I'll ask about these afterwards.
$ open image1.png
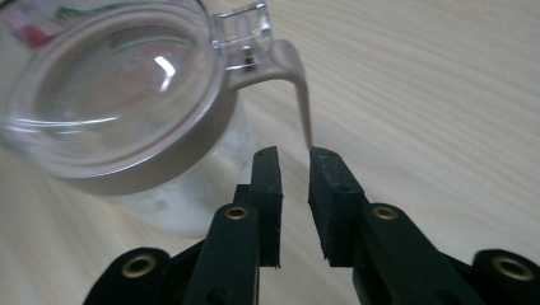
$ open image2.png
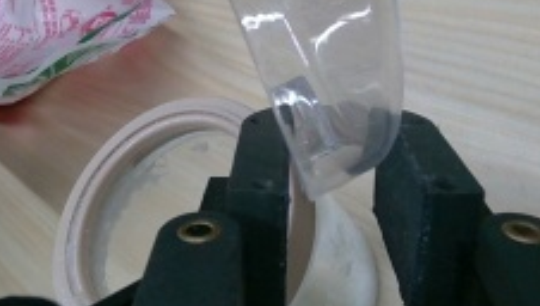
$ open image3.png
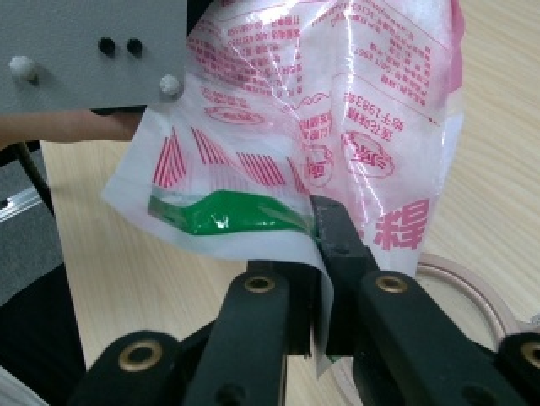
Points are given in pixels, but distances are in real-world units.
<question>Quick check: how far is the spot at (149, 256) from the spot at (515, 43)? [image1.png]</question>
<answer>about 26.6 cm</answer>
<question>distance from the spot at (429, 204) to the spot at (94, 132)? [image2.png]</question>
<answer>about 27.5 cm</answer>
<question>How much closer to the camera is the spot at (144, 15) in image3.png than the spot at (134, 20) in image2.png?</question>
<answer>19.0 cm</answer>
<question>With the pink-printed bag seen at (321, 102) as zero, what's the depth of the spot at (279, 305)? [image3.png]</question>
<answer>about -7.9 cm</answer>
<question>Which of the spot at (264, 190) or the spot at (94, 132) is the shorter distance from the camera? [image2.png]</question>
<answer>the spot at (264, 190)</answer>
